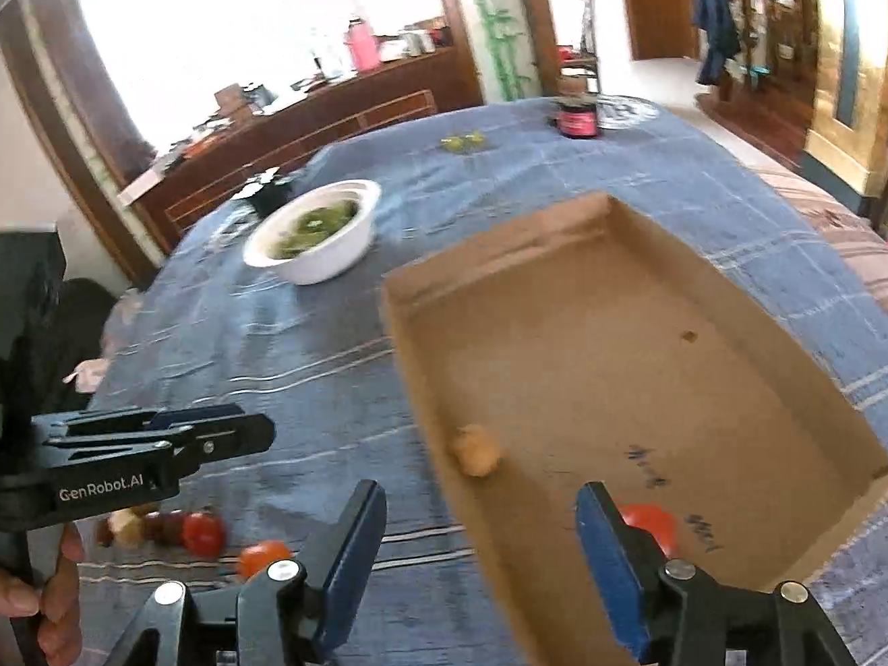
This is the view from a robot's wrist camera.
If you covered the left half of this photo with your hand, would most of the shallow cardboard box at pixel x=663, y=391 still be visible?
yes

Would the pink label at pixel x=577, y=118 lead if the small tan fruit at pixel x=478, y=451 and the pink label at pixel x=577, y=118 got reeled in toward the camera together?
no

